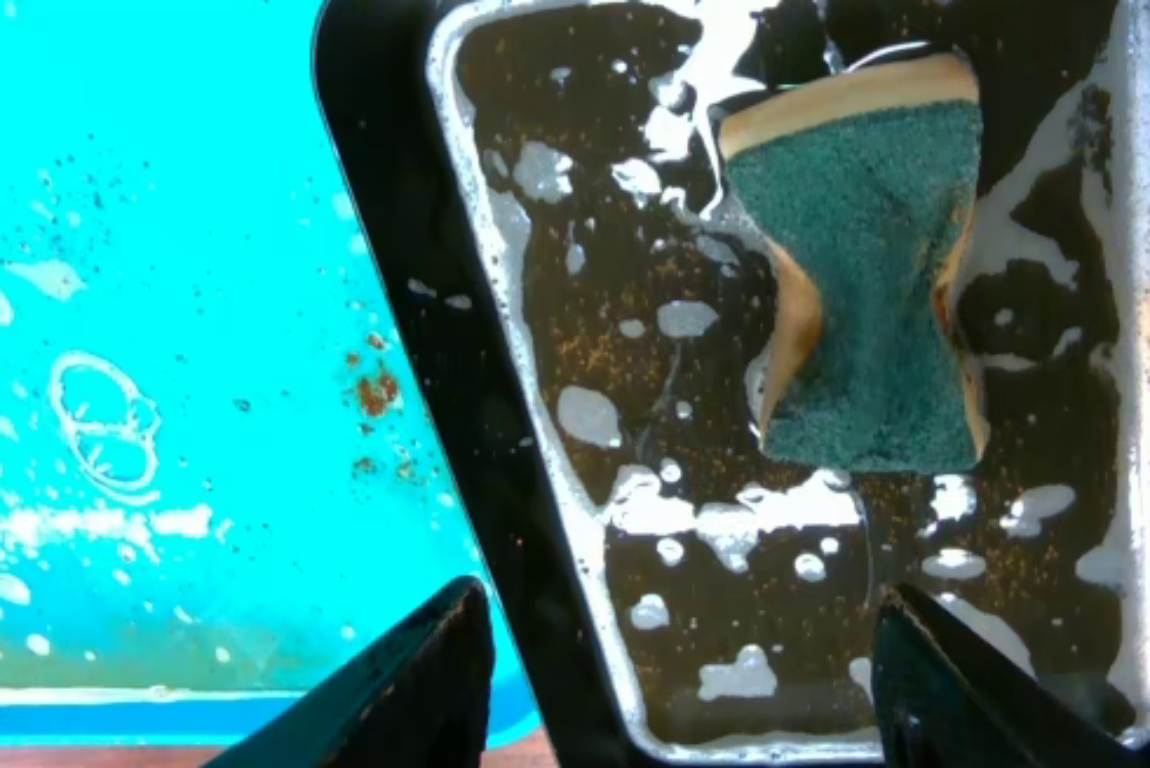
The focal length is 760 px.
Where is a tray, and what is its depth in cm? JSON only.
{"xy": [123, 275], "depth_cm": 23.8}
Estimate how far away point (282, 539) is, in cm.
26.6
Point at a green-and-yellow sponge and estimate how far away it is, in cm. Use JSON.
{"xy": [867, 252], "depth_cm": 16.9}
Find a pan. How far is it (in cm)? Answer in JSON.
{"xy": [569, 510], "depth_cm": 23.7}
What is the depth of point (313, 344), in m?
0.235
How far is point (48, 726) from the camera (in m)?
0.317
